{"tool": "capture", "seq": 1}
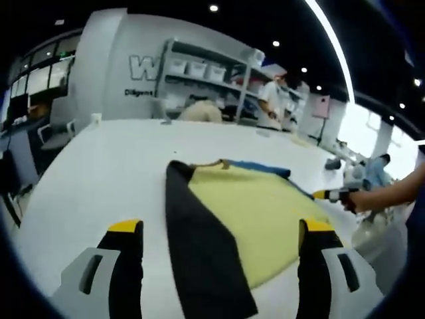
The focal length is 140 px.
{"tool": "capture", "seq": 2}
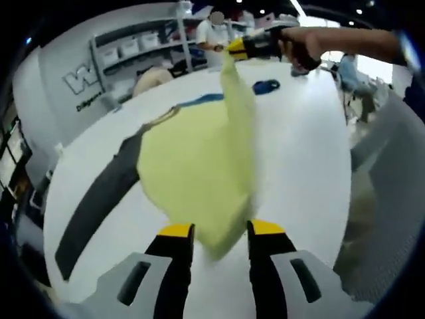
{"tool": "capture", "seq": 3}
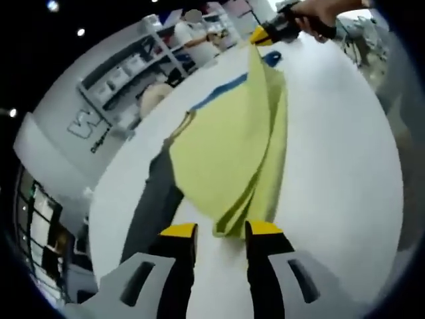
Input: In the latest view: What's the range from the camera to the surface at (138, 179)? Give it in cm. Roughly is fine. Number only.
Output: 35
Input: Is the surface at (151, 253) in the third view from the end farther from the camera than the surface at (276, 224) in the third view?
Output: yep
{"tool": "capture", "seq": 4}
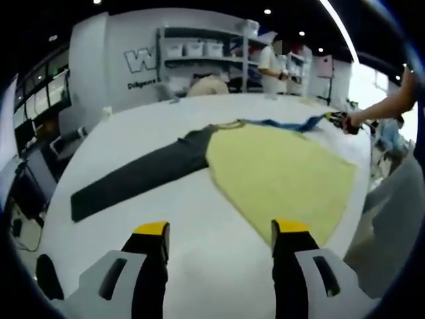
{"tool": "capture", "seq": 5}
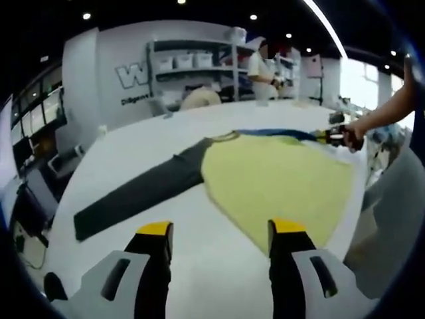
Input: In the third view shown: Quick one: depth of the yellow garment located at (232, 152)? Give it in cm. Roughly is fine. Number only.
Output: 22
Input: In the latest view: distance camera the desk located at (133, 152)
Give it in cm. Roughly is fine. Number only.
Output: 44
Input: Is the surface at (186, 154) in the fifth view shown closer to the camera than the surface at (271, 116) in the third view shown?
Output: nope
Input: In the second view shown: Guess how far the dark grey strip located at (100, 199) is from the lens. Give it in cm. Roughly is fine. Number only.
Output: 20
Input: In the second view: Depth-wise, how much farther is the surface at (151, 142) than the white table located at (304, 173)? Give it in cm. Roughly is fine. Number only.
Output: 11
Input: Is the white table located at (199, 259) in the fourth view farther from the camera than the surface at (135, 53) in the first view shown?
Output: nope
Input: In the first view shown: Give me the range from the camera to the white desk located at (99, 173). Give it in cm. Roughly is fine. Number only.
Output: 30
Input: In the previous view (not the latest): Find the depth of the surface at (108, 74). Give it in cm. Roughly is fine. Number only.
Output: 153
